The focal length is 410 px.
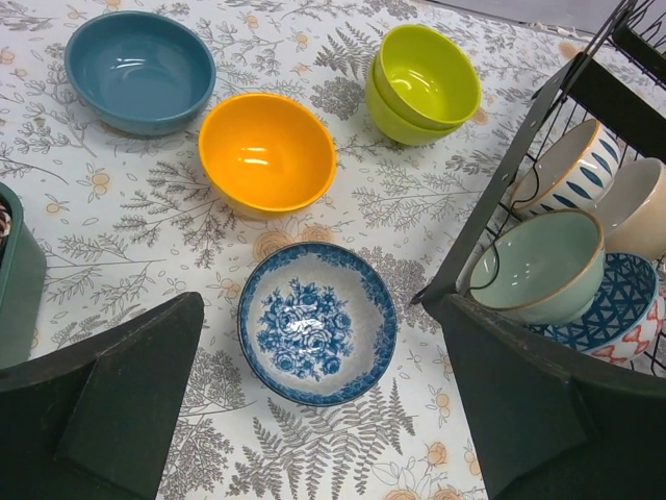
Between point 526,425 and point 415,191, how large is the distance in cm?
36.3

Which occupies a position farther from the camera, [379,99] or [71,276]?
[379,99]

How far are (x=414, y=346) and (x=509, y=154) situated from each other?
232 millimetres

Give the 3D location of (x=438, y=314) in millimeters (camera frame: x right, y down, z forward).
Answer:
(95, 50, 342)

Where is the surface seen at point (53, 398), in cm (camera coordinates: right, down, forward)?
(-4.7, 2.5, 6.9)

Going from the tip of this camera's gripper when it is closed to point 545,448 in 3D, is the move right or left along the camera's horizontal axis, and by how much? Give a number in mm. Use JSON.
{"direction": "right", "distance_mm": 45}

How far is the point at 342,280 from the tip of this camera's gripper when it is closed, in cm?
18.5

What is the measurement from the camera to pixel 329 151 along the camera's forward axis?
0.346 m

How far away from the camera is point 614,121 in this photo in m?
0.535

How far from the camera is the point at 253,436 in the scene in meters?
0.305

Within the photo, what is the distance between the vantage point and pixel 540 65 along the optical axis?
58.3 centimetres

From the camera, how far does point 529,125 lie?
17.50 inches

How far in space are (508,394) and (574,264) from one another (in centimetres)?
30.5

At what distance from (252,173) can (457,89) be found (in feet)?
0.766

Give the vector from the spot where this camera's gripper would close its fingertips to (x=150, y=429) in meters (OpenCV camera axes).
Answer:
(-0.045, 0.029, -0.042)

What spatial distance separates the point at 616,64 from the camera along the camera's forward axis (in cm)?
64.5

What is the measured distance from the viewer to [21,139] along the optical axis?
1.082 feet

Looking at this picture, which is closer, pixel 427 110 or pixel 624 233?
pixel 624 233

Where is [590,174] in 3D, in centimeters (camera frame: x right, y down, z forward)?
(23.8, -7.1, 36.1)

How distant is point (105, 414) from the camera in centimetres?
8.5

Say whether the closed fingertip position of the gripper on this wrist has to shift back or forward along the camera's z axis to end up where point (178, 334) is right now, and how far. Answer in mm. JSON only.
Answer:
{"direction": "back", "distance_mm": 23}

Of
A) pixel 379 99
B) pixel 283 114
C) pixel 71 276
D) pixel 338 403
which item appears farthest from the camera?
pixel 379 99

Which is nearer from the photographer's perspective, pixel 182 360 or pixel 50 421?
pixel 50 421

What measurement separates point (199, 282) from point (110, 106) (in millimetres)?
174

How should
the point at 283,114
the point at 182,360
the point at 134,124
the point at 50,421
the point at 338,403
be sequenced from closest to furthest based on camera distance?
the point at 50,421
the point at 182,360
the point at 338,403
the point at 134,124
the point at 283,114

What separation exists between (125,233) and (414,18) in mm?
455

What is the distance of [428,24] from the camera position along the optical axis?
1.764ft
